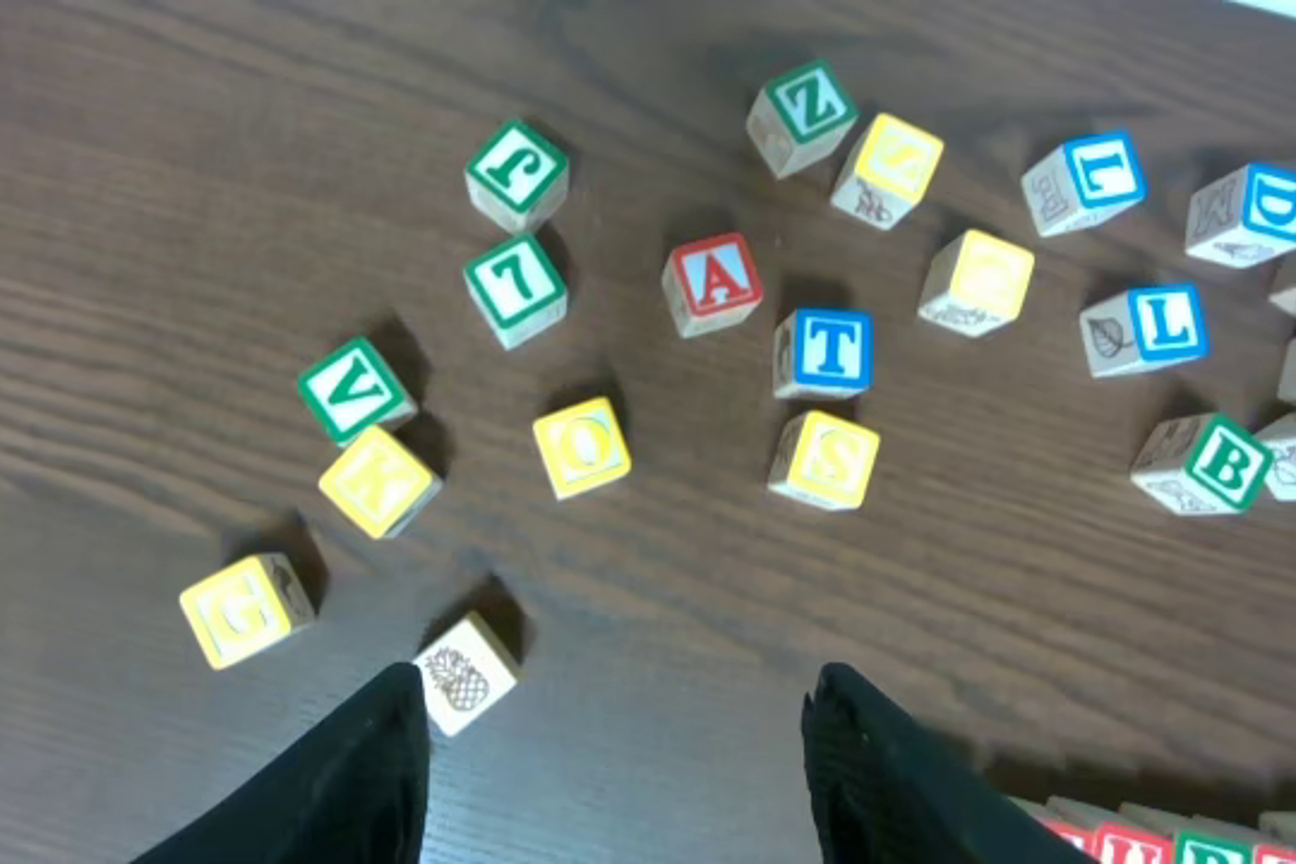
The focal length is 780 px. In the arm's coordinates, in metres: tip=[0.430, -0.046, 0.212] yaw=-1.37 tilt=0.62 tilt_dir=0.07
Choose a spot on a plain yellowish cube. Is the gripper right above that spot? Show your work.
Plain yellowish cube: pixel (378, 481)
Spot straight below the gripper: (553, 605)
Error right in the picture ≈ -0.064 m
Error up in the picture ≈ 0.045 m
Picture right, in the arm's axes = (cos(yaw), sin(yaw)) = (cos(-1.37), sin(-1.37)) = (0.199, -0.980)
Picture up, in the arm's axes = (-sin(yaw), cos(yaw)) = (0.980, 0.199)
Move = error right · picture right + error up · picture up = -0.064 · (0.199, -0.980) + 0.045 · (0.980, 0.199) = (0.031, 0.072) m
Goal = tip + move = (0.430, -0.046) + (0.031, 0.072) = (0.461, 0.026) m
Distance to move = √(0.031² + 0.072²) = 0.078 m
Lined up (within 0.02 m)? 0.078 ≥ 0.02, so no
